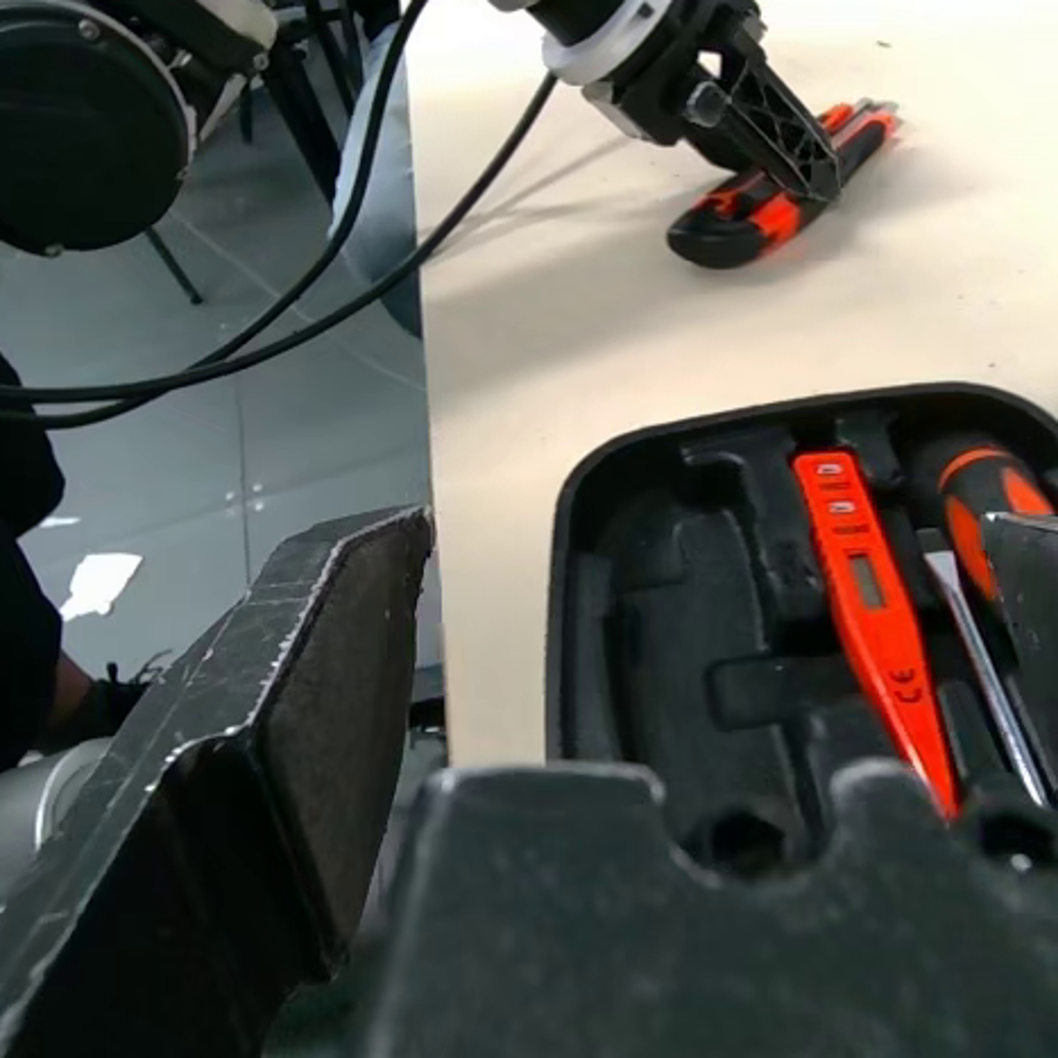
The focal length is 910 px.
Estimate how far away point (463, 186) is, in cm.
41.1
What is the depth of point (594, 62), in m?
0.307
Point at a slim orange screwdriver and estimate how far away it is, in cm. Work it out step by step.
Pixel: (864, 630)
Edge pixels: (840, 642), (919, 622)
Size in the image = sqrt((919 - 840)^2 + (642 - 622)^2) = 81 px
Physical size: about 1.9 cm
Distance from the camera = focal length * physical size / size in the image = 910 * 1.9 / 81 = 21.3 cm
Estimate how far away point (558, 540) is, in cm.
22.9
